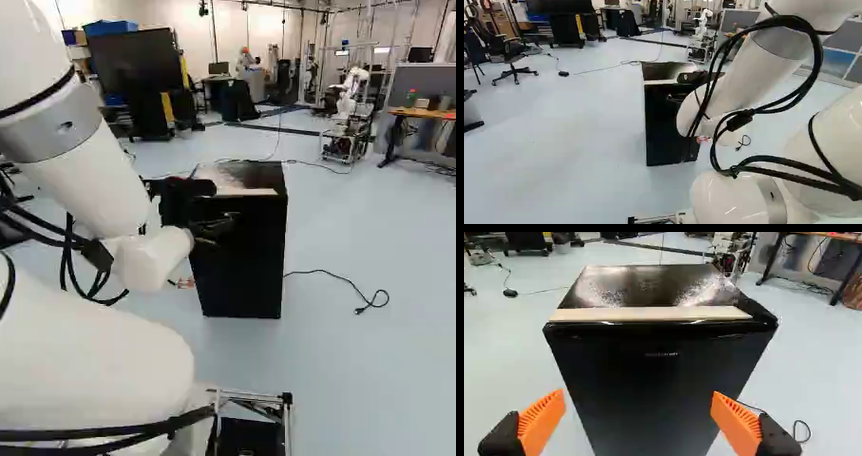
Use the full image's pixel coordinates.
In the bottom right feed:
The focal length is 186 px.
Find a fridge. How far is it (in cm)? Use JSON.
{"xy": [643, 370], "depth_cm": 44.4}
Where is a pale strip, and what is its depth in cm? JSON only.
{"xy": [648, 314], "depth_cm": 41.0}
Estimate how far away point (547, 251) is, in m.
4.015
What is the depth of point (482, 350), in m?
1.582
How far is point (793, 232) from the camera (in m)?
2.250
